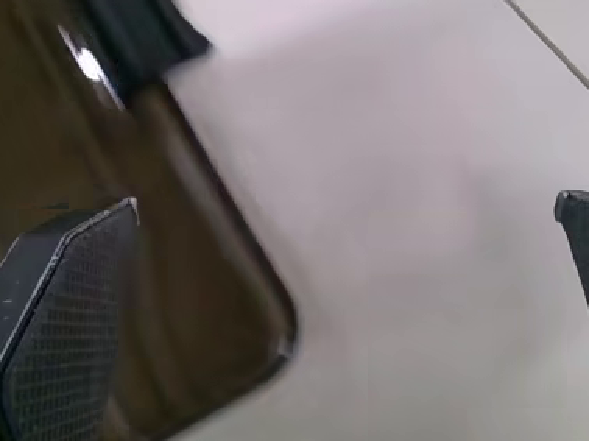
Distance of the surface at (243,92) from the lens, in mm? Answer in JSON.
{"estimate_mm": 170}

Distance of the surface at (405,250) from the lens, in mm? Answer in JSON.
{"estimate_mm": 159}

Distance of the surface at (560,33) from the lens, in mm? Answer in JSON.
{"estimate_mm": 199}

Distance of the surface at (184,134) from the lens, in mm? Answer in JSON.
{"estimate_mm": 160}

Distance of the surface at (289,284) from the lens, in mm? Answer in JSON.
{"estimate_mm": 151}

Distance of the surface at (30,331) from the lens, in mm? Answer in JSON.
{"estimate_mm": 62}

